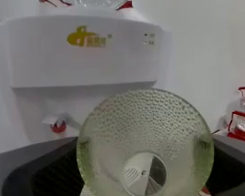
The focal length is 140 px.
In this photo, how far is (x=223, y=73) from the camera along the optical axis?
717 mm

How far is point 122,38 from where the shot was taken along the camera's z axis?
0.197m

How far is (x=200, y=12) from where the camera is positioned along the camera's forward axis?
0.492 metres

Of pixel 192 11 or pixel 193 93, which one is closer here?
pixel 192 11

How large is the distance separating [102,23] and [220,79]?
2.809 feet

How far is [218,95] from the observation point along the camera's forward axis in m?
0.793

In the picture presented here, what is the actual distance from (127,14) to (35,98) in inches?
11.17

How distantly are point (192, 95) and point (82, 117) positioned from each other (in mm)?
636

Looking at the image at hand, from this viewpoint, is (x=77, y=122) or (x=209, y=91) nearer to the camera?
(x=77, y=122)

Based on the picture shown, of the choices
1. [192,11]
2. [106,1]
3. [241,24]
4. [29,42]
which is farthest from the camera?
[241,24]

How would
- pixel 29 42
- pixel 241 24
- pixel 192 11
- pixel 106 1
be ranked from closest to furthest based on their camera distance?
pixel 29 42 → pixel 106 1 → pixel 192 11 → pixel 241 24

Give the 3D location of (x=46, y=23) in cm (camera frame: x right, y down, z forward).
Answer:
(-11.0, -9.8, 16.5)

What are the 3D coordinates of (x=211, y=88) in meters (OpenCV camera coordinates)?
(0.548, -0.037, 0.742)

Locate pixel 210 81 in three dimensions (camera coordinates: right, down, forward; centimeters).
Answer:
(52.2, -8.0, 70.9)

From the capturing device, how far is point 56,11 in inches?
8.43

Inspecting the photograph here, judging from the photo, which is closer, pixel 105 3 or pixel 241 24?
pixel 105 3

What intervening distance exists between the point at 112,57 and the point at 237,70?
0.988 metres

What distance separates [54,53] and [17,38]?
0.202 feet

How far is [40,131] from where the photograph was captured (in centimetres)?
25.3

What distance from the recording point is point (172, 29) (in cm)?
50.4

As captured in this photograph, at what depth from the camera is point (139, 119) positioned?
0.336 ft

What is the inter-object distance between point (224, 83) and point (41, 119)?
3.214 feet

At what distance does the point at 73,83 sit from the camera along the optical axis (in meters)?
0.210
